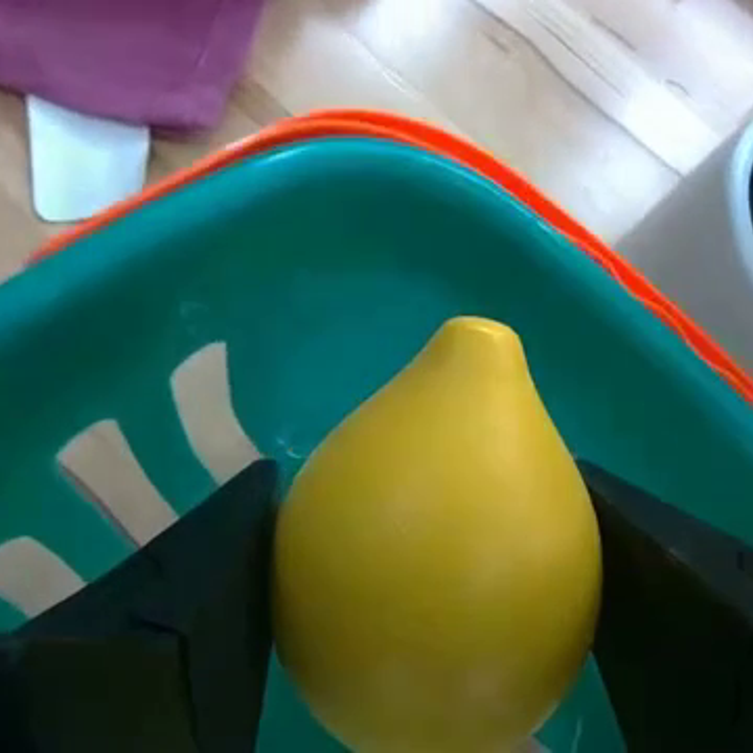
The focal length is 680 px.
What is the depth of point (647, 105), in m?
0.27
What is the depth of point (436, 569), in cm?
7.8
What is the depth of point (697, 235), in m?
0.17
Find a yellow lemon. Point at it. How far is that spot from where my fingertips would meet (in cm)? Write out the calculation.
Where the fingertips would meet: at (438, 492), depth ≈ 10.9 cm
Yellow lemon: at (440, 532), depth ≈ 7.9 cm
Forward = object depth − fingertip depth = 7.9 − 10.9 = -3.0 cm
Right of the fingertips ≈ -0.3 cm
Down from the fingertips ≈ -0.1 cm
Straight-line distance = √(forward² + right² + down²) = √((-3.0)² + (-0.3)² + (-0.1)²) = 3.0 cm
